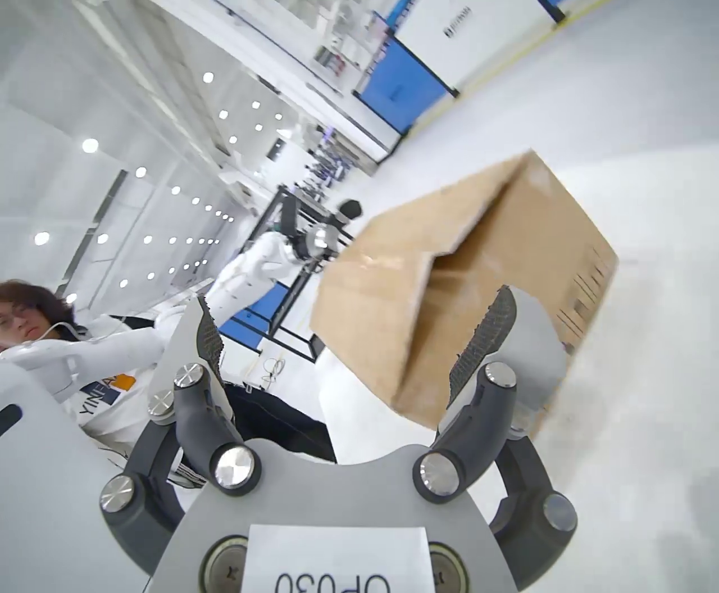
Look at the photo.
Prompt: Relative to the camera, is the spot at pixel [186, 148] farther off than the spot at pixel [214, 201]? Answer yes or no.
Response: no

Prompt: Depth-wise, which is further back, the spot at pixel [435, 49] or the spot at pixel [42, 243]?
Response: the spot at pixel [42, 243]

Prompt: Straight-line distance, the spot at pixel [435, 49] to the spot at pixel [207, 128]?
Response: 4.54 m

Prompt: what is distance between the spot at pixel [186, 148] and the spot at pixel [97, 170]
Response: 1.77 m

